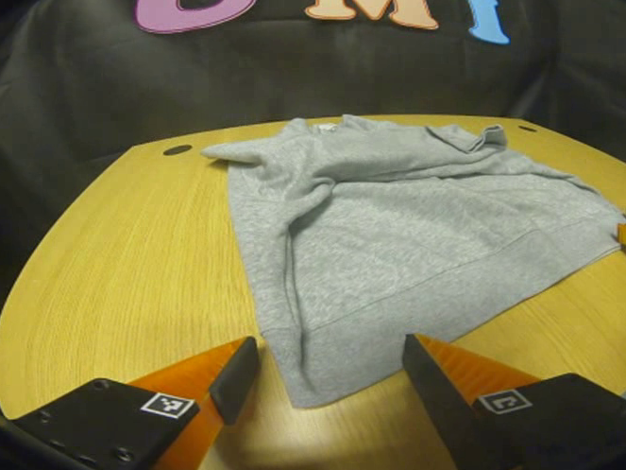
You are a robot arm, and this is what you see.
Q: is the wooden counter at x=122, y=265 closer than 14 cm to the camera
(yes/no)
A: No.
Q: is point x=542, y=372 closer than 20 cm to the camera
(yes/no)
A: Yes.
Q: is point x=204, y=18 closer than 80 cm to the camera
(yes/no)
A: Yes.
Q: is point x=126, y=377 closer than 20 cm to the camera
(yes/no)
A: Yes.
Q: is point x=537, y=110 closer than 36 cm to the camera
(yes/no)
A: No.
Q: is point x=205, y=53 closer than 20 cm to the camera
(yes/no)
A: No.
